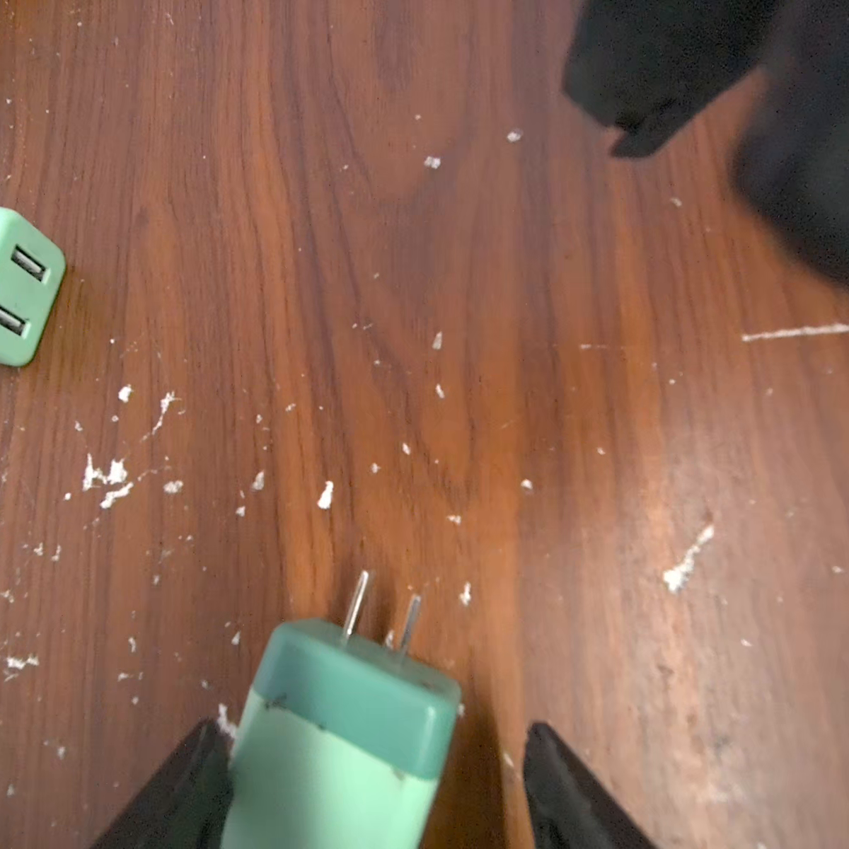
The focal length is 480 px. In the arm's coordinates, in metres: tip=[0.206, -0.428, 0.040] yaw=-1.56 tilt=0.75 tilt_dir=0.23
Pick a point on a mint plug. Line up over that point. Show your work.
Mint plug: pixel (341, 736)
Spot straight below the gripper: (367, 732)
Error right in the picture ≈ -0.004 m
Error up in the picture ≈ 0.000 m
Picture right, in the arm's axes = (cos(yaw), sin(yaw)) = (cos(-1.56), sin(-1.56)) = (0.011, -1.000)
Picture up, in the arm's axes = (-sin(yaw), cos(yaw)) = (1.000, 0.011)
Move = error right × picture right + error up × picture up = -0.004 × (0.011, -1.000) + 0.000 × (1.000, 0.011) = (0.000, 0.004) m
New position = tip + move = (0.206, -0.428) + (0.000, 0.004) = (0.206, -0.424) m
Distance to move = √(0.000² + 0.004²) = 0.004 m
Lined up to begin with (within 0.02 m)? 0.004 < 0.02, so yes
